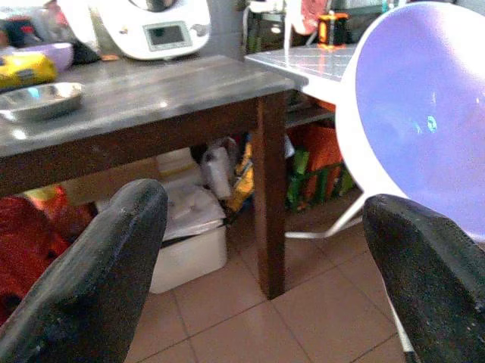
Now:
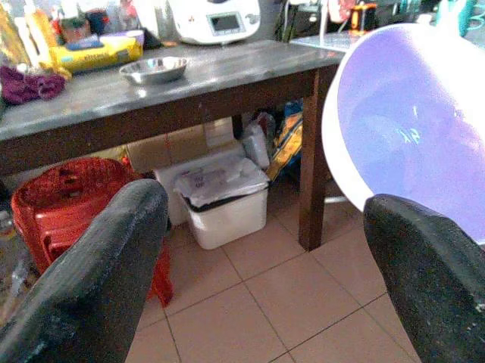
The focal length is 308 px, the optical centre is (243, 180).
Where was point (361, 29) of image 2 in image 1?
[330, 44]
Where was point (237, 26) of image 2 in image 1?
[181, 39]
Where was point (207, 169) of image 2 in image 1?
hidden
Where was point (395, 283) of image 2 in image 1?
on the gripper
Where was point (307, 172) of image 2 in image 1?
[260, 215]
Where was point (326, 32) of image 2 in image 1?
[292, 46]
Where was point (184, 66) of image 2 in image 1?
[78, 96]
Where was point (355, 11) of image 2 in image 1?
[323, 22]
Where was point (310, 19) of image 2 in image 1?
[272, 30]
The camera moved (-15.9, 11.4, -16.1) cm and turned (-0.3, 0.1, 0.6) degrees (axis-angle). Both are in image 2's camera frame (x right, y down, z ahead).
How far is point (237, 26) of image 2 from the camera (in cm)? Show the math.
Match in image 1: (181, 39)
Lens distortion: small
Corrected for the turn = (181, 39) rotated by (0.3, -0.1, -0.6) degrees = (179, 38)
Shift in x = 179 - 237 = -58 px
Pixels from centre = 179 - 243 = -64 px
Depth = (focal length * move right - pixels from centre * move ahead) / shift = (308 * (-15.9) - (-64) * (-16.1)) / (-58) = (-4897.2 - 1030.4) / (-58) = -5927.6 / (-58) = 102.2 cm
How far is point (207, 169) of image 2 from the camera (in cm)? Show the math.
Match in image 1: hidden, so can't triangulate
Depth by eye ≈ 122.8 cm
